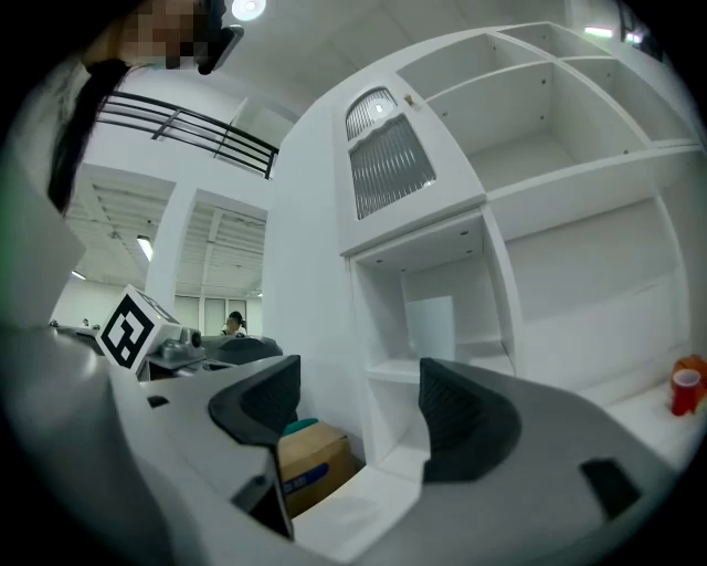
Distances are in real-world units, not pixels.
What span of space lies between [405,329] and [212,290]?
246.32 inches

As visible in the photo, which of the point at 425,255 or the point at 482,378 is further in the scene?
the point at 425,255

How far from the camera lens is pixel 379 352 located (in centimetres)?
35.1

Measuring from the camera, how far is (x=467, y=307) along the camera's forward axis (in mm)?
395

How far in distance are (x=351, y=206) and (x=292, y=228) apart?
37.33 inches

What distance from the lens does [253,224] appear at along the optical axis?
2157mm

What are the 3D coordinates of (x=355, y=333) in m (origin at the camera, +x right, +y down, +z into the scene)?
(-0.004, 0.110, 0.336)

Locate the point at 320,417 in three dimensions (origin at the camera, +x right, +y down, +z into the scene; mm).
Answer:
(-191, 727, 727)

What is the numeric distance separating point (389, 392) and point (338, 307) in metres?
0.44

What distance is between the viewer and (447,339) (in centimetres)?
23.0

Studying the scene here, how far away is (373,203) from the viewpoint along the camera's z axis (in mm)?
326

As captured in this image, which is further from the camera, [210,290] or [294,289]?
[210,290]

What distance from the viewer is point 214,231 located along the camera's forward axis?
6.104ft

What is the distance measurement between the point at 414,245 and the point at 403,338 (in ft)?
0.91

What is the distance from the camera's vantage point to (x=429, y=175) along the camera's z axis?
25.2cm

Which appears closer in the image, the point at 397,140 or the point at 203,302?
the point at 397,140

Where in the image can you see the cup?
(685,396)

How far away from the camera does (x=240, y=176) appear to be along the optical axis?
1.44 meters
